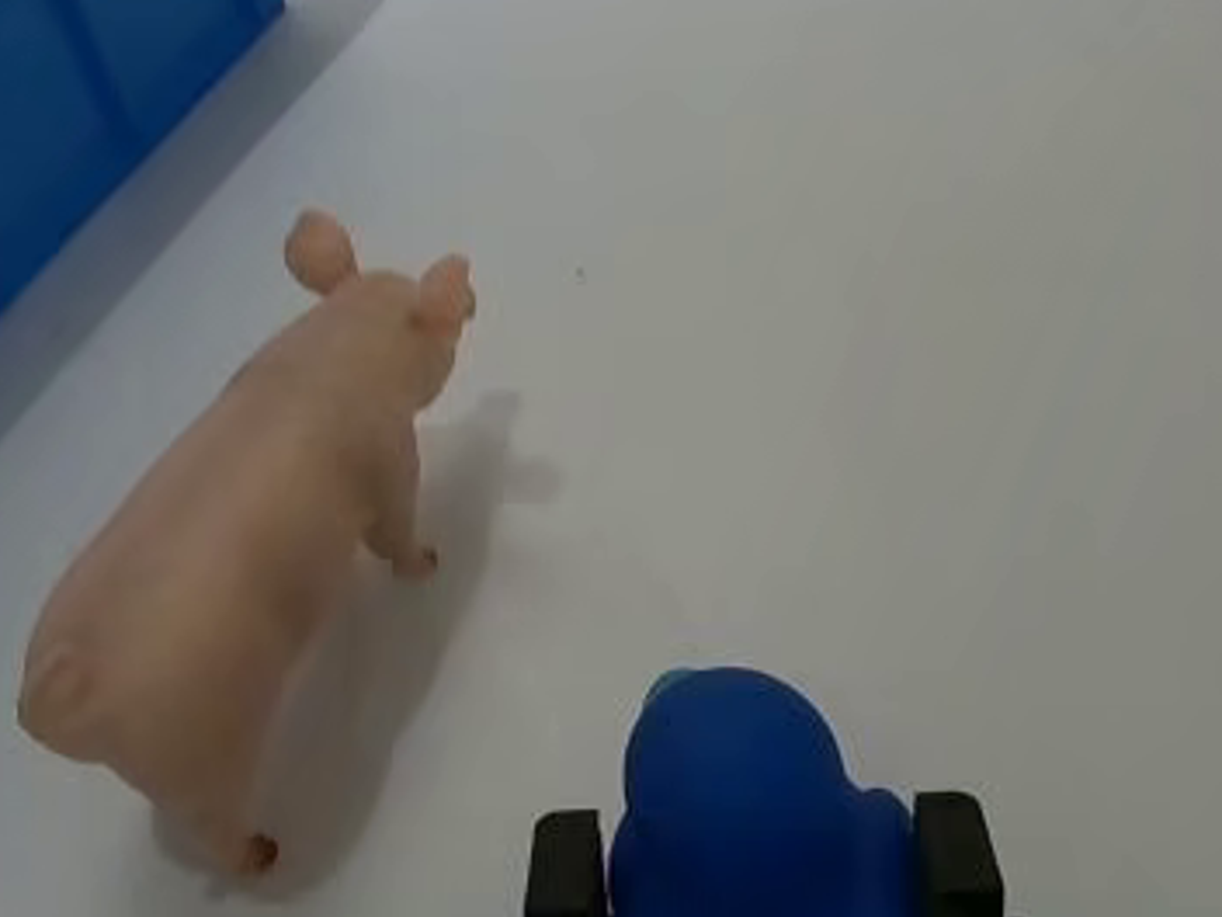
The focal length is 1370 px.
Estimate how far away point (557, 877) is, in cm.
15.8
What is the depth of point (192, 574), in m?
0.17
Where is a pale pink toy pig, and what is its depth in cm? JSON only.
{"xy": [175, 626], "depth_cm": 16.3}
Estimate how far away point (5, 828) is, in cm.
19.7
